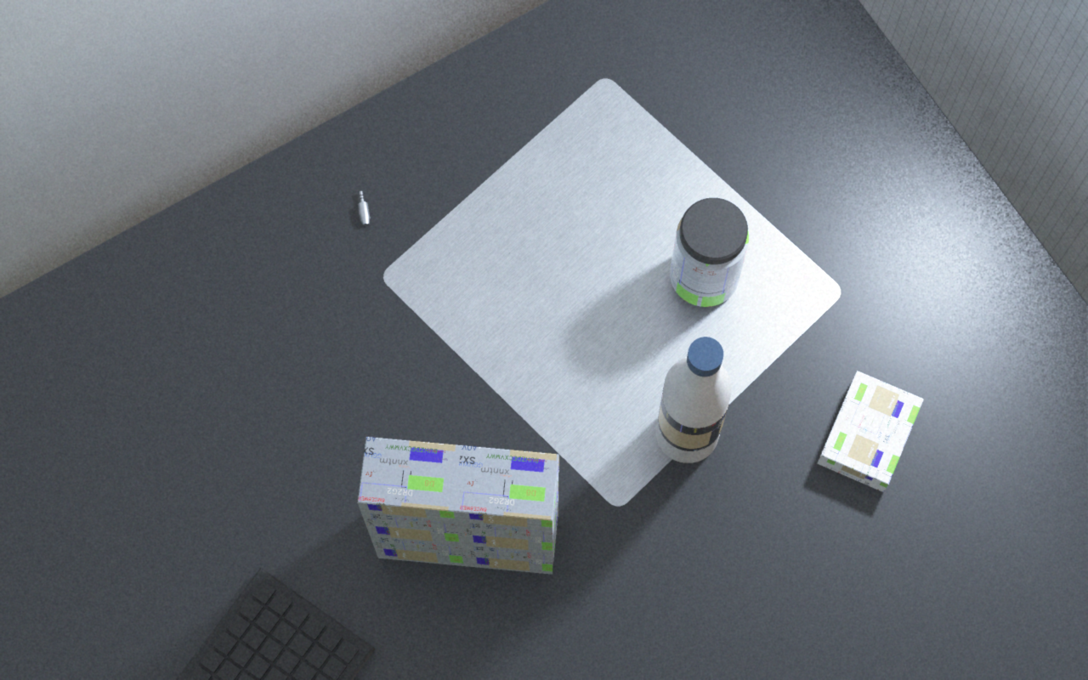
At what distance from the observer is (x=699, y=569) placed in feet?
5.85

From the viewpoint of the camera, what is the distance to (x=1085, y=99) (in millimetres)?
1933

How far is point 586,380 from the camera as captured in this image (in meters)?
1.84

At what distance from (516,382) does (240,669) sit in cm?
37.2

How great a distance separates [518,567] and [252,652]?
25.3 centimetres

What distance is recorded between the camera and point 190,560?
178.7 centimetres

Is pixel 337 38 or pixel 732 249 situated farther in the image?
pixel 337 38

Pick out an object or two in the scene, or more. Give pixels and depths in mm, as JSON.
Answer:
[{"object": "jar", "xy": [709, 252], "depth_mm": 1755}, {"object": "plug", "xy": [364, 211], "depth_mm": 1892}]

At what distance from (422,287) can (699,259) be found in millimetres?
285

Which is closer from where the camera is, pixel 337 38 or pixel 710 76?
pixel 710 76

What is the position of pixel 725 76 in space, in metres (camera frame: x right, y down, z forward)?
(0.184, -0.267, 1.950)

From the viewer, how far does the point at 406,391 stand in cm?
184.0

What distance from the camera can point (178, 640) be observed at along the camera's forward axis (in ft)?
5.78

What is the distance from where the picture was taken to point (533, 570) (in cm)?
177.4

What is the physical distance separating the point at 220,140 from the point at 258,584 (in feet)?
2.60

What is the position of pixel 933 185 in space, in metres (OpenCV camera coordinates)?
(0.387, -0.153, 1.910)

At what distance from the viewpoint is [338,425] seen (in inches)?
72.03

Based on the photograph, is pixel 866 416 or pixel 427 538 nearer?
pixel 427 538
